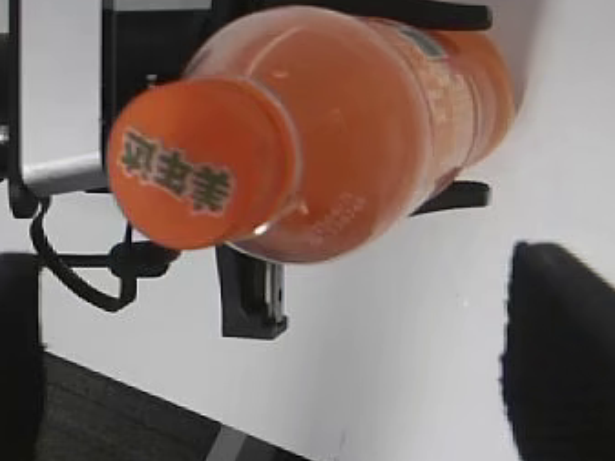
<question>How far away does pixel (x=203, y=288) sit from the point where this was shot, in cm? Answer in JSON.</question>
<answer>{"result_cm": 42.7}</answer>
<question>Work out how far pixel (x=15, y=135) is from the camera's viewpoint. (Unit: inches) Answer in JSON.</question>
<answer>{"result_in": 9.4}</answer>
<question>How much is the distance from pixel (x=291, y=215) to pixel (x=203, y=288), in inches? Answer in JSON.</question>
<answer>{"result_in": 10.3}</answer>
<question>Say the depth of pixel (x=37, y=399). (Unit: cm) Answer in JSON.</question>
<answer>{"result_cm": 11.9}</answer>
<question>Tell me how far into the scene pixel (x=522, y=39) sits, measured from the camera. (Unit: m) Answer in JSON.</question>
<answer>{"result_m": 0.354}</answer>
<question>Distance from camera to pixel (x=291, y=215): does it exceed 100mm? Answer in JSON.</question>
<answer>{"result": true}</answer>
